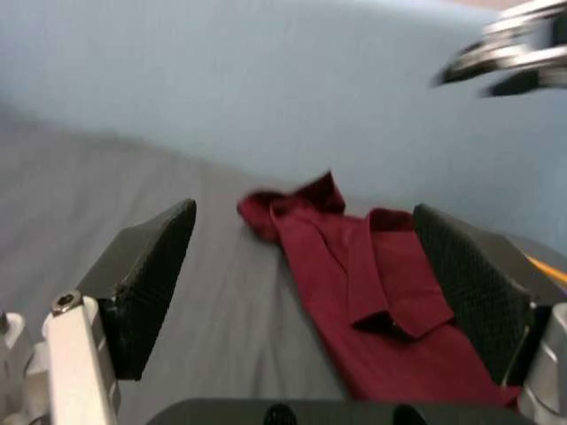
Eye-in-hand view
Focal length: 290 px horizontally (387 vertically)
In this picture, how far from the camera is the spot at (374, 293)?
It's 0.359 meters away.
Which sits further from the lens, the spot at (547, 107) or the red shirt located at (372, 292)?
The spot at (547, 107) is further away.
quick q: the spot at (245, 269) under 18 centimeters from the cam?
No.
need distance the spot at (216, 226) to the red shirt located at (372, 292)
Straight line: 0.258 meters.
